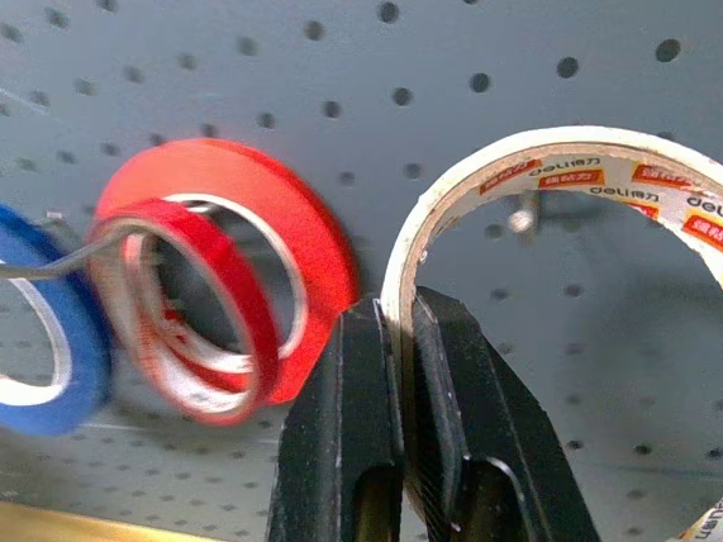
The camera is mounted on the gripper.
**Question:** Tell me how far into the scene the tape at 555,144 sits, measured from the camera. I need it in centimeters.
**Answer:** 9.0 centimeters

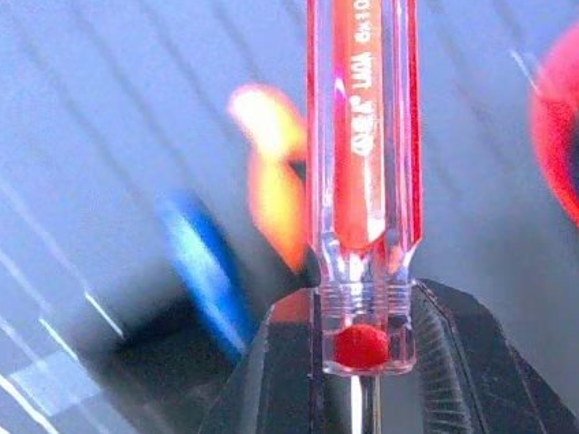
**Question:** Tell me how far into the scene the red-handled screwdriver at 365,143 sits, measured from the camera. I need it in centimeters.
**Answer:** 10.1 centimeters

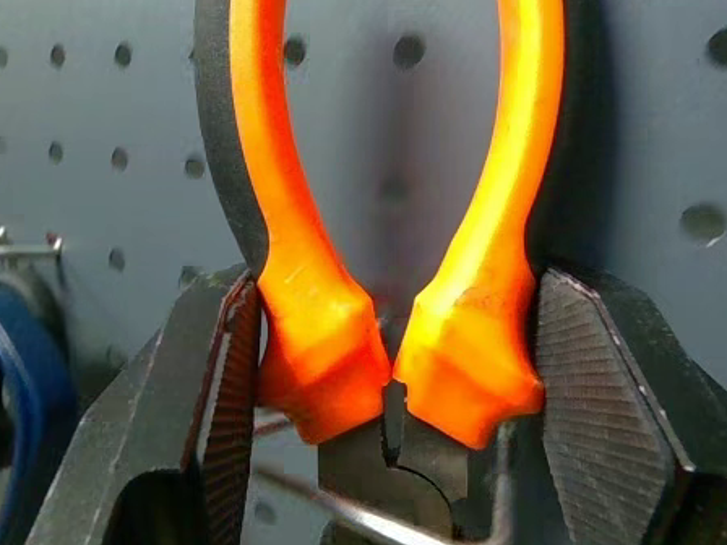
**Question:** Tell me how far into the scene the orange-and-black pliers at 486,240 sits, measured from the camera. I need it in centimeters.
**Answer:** 8.6 centimeters

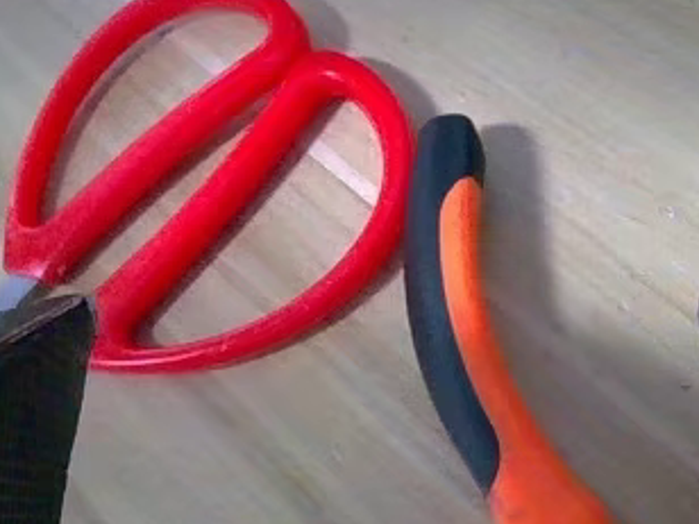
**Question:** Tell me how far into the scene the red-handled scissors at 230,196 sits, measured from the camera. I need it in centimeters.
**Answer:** 18.1 centimeters

